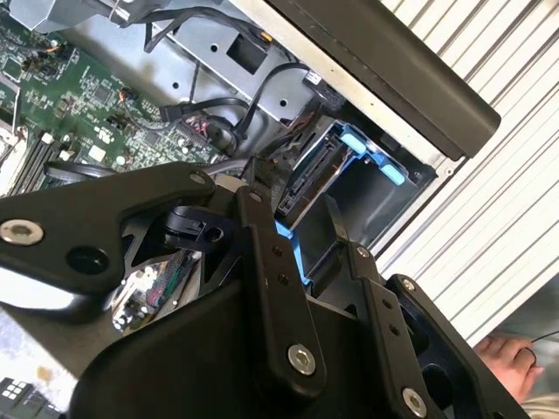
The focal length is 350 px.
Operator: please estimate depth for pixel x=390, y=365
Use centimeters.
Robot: Its depth is about 7.4 centimeters.
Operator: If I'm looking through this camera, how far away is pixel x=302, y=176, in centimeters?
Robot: It's about 22.1 centimeters away.
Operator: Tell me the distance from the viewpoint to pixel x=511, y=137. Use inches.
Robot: Estimated at 14.2 inches.
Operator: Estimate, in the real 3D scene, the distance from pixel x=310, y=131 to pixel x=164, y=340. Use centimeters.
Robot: That's roughly 19.9 centimeters.
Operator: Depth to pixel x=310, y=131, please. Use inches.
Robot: Somewhere near 9.5 inches.
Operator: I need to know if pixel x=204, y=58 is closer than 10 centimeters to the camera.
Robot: no
